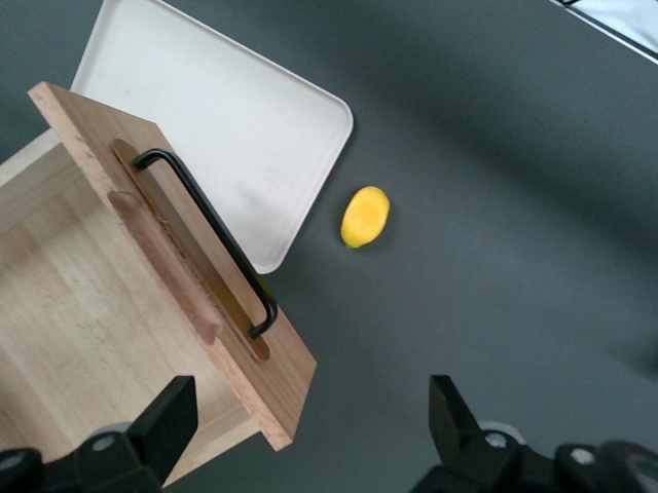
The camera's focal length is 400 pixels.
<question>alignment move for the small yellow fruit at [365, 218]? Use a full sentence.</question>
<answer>Aligning the claw with the small yellow fruit at [365, 218] in the tool frame takes 4.8 cm right and 4.4 cm up.</answer>
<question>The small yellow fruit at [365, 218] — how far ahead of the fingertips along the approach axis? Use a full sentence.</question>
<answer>The small yellow fruit at [365, 218] lies ahead of the gripper tips, along the gripper axis, by 36.7 cm.</answer>
